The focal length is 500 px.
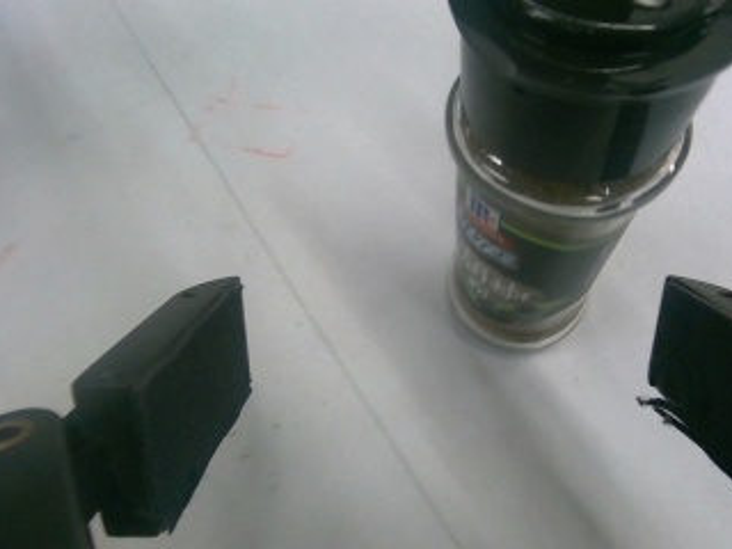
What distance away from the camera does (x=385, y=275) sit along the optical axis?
0.163 metres

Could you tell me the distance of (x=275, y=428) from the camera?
0.479 feet

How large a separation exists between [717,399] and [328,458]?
98 mm

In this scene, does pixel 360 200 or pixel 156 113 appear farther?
pixel 156 113

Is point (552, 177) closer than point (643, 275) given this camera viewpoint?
Yes

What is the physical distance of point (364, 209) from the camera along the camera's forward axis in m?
0.176

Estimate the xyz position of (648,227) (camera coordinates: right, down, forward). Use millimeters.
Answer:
(94, -16, 157)

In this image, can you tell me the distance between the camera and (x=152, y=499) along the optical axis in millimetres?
64

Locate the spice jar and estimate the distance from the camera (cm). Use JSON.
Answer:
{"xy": [559, 207], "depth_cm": 7.9}

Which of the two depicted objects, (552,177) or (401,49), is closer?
(552,177)

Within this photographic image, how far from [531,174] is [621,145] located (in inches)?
0.56

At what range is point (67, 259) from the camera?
0.184 meters

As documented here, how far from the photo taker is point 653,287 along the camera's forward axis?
0.485 ft

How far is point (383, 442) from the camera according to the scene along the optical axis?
14.0 centimetres

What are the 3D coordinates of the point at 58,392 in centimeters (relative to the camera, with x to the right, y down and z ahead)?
(-9.5, 3.7, 16.1)

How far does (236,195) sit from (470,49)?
13.4cm

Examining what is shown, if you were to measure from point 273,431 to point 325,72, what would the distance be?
14.5 centimetres

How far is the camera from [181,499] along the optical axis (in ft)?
0.228
